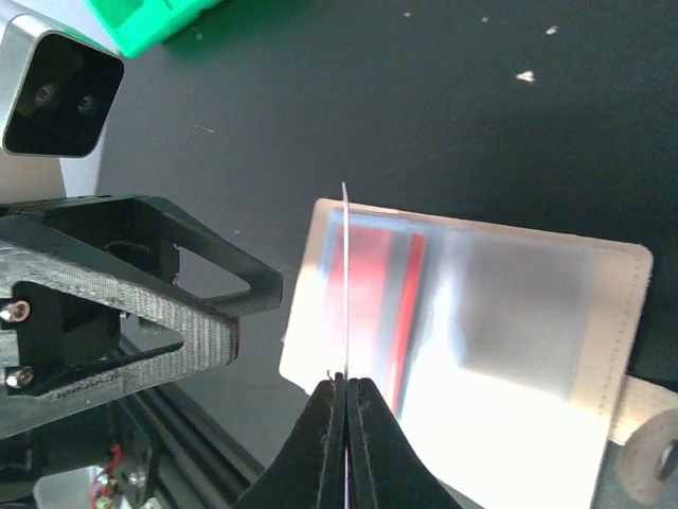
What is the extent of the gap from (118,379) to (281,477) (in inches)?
3.71

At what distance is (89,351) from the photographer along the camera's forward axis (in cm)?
16.7

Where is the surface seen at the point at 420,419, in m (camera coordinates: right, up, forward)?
(0.036, -0.069, 0.174)

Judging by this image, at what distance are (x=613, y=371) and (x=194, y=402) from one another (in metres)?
0.289

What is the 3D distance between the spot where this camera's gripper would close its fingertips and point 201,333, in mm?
54

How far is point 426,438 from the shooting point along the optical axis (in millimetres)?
171

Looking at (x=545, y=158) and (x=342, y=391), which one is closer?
(x=342, y=391)

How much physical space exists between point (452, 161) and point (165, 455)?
1.078 ft

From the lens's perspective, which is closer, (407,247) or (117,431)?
(407,247)

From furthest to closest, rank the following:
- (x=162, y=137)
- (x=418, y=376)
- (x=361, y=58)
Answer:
(x=162, y=137), (x=361, y=58), (x=418, y=376)

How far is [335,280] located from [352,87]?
0.108 metres

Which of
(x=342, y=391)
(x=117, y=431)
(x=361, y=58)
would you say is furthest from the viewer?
(x=117, y=431)

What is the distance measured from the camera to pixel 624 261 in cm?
13.0

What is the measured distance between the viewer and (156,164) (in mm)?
429

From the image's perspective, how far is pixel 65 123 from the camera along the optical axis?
0.484 ft

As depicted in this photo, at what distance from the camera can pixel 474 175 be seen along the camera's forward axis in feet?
0.567

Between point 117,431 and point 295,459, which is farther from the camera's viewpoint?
point 117,431

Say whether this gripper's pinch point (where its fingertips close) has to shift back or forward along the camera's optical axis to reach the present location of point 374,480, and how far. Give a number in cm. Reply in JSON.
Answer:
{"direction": "back", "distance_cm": 4.0}

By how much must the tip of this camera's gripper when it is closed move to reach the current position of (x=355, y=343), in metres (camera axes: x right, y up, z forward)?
(0.007, -0.009, 0.106)

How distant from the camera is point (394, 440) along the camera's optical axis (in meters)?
0.063

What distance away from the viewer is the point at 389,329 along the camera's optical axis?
189mm

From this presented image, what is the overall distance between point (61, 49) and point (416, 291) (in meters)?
0.156

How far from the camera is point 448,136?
0.183 meters

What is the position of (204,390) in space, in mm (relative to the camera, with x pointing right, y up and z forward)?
(-99, -102, 314)

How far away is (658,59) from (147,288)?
0.574 ft

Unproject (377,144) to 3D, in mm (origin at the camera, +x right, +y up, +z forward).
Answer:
(22, 57, 213)

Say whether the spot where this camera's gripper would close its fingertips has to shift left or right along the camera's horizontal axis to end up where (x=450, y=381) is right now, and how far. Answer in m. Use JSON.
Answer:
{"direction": "right", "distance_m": 0.044}
